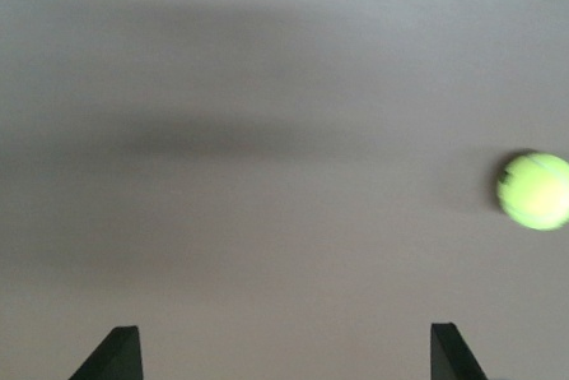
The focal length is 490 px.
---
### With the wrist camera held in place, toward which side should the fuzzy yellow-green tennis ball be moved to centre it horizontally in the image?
Left

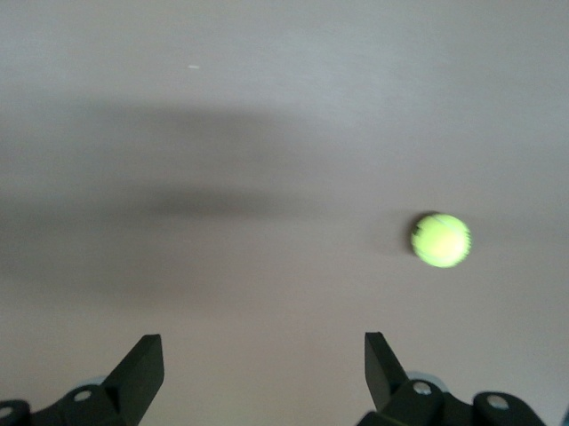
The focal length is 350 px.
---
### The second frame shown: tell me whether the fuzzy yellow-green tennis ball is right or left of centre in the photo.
Right

